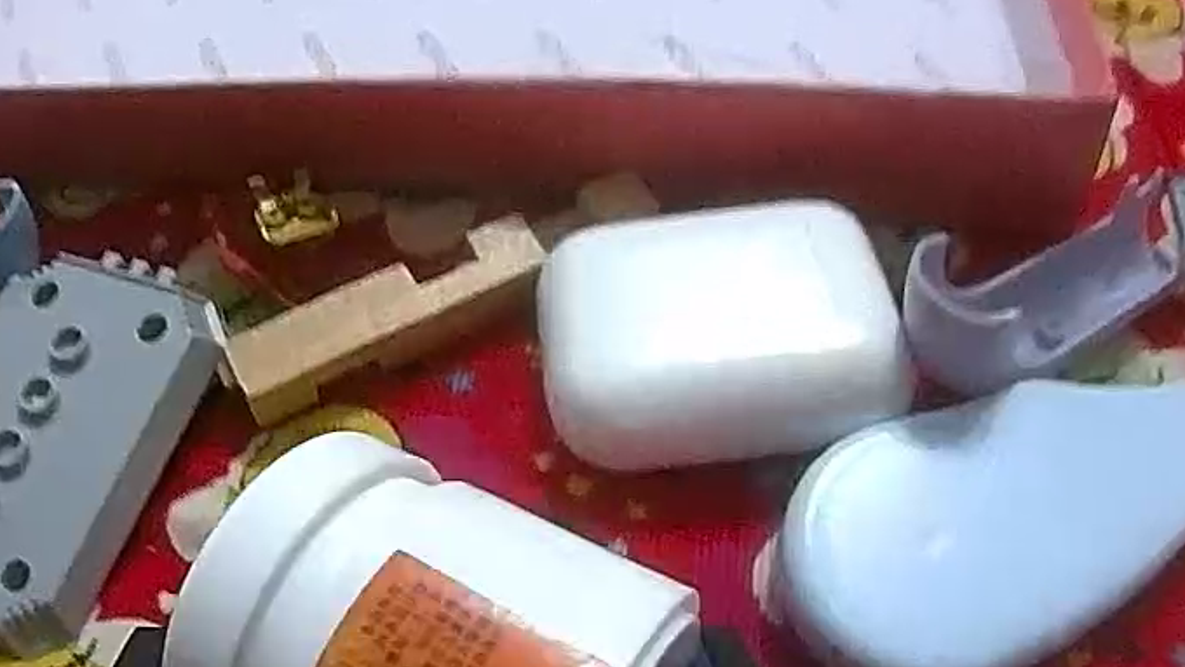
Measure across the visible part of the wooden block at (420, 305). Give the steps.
True size ≈ 5.3 cm
Edge pixels: (237, 386), (544, 252)
Size in the image = √((544 − 237)² + (386 − 252)²) = 335 px
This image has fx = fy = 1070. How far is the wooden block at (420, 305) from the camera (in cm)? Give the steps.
Depth = focal length × true size ÷ size in the image = 1070 × 5.3 ÷ 335 = 16.9 cm
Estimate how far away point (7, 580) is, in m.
0.15
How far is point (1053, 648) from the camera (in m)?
0.12
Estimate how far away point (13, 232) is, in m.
0.18
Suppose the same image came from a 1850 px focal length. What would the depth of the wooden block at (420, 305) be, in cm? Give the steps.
Depth = focal length × true size ÷ size in the image = 1850 × 5.3 ÷ 335 = 29.3 cm
